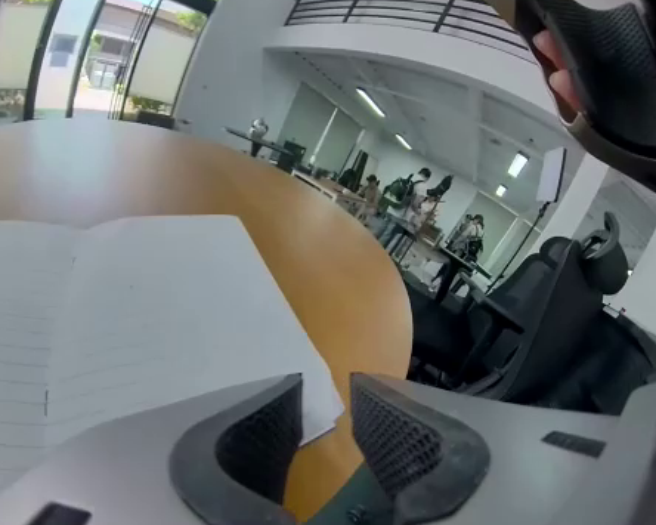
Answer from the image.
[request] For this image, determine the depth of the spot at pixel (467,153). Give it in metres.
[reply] 3.830
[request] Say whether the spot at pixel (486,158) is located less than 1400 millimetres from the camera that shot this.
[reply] No.
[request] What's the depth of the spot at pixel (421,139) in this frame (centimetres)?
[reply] 473.3
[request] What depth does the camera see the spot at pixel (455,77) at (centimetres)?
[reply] 175.8
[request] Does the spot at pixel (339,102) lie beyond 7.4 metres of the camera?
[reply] No.
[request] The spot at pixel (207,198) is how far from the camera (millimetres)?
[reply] 288
